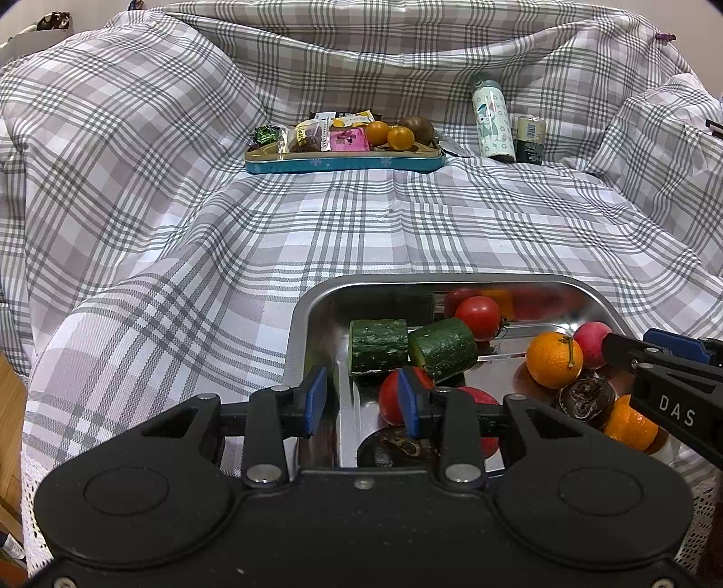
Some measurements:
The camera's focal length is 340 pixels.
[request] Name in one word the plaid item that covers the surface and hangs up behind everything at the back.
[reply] Cloth
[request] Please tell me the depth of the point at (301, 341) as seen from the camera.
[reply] About 19.9 cm.
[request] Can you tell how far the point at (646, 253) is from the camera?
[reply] Around 30.5 cm.
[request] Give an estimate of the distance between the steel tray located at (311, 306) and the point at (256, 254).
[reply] My estimate is 10.1 cm.
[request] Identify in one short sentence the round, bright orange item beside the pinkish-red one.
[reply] It looks like an orange or a similar citrus fruit.
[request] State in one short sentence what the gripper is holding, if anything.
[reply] The gripper isn't holding anything.
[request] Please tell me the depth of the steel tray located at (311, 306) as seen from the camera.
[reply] Estimated at 22.4 cm.
